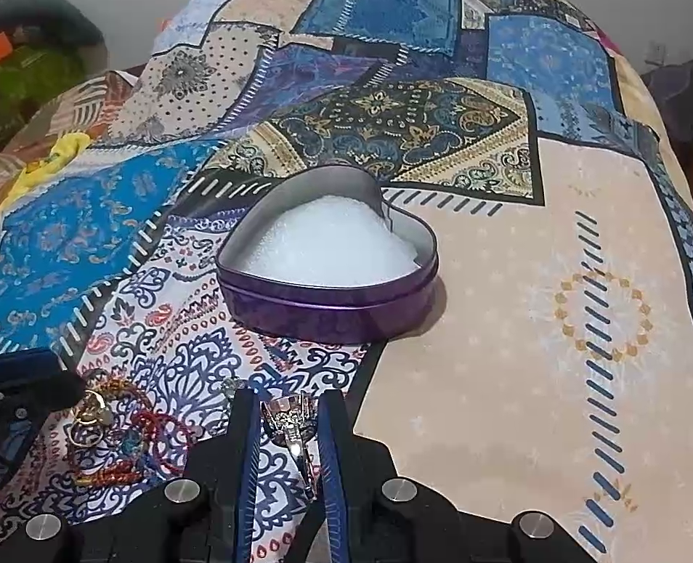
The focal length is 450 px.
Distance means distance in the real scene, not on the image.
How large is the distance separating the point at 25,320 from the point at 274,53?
1.723ft

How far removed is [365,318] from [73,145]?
66.8 cm

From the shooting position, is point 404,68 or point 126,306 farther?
point 404,68

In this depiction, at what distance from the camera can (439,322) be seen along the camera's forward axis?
210 millimetres

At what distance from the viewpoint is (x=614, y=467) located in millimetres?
139

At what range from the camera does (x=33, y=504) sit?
0.154 m

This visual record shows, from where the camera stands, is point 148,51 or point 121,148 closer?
point 121,148

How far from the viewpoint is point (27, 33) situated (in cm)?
116.2

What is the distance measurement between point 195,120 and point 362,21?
0.330m

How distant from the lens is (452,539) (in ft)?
0.216

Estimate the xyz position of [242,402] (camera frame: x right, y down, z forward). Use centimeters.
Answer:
(-2.6, 3.1, 11.0)

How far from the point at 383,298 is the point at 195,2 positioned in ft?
2.478

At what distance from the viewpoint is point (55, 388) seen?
16.7cm

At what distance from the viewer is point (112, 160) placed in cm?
52.8

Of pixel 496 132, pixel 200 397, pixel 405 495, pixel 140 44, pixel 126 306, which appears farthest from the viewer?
pixel 140 44

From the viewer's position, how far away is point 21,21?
1110 mm

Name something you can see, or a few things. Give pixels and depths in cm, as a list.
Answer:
- small silver ornament (292, 425): 16.9 cm
- purple heart-shaped tin (332, 309): 18.9 cm
- patterned bedspread (550, 396): 17.2 cm

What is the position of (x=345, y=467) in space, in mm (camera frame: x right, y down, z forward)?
(1, 38, 86)
